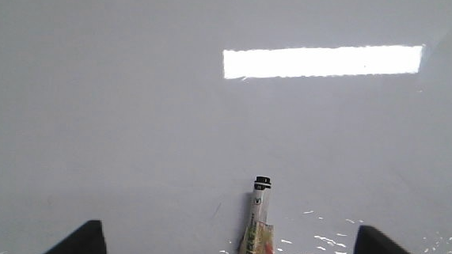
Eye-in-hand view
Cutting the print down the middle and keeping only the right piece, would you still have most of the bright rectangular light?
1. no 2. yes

2.

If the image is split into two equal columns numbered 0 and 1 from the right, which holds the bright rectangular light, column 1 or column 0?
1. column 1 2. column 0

2.

